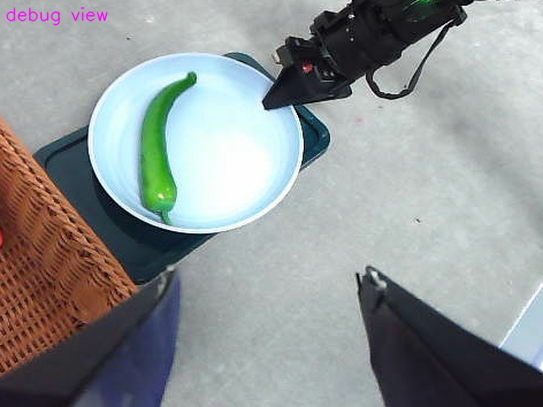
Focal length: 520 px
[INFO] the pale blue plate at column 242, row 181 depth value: 50.9 centimetres
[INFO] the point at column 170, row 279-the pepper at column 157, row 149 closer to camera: the point at column 170, row 279
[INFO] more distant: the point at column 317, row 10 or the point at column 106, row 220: the point at column 317, row 10
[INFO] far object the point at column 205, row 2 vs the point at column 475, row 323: the point at column 205, row 2
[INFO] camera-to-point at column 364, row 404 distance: 43.1 centimetres
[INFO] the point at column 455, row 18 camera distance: 41.2 centimetres
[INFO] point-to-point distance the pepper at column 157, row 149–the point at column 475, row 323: 33.3 centimetres
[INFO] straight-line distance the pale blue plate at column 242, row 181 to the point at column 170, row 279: 38.7 centimetres
